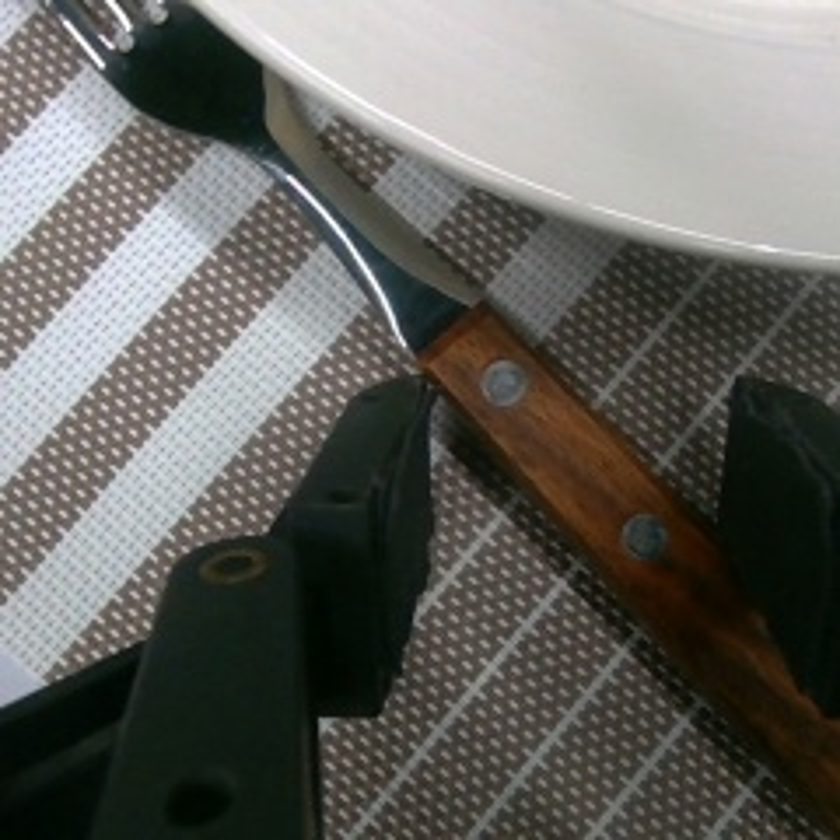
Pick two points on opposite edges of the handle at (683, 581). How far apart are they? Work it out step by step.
Actual size ≈ 1.3 cm
Endpoints: (640, 621), (717, 551)
Apparent size = √((717 - 640)² + (621 - 551)²) = 104 px
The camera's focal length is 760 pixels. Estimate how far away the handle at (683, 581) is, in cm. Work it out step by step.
Depth = focal length × actual size / apparent size = 760 × 1.3 / 104 = 9.5 cm
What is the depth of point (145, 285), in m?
0.112
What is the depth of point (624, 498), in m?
0.092
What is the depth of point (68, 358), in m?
0.111
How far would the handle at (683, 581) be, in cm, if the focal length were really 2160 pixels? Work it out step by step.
Depth = focal length × actual size / apparent size = 2160 × 1.3 / 104 = 27.0 cm
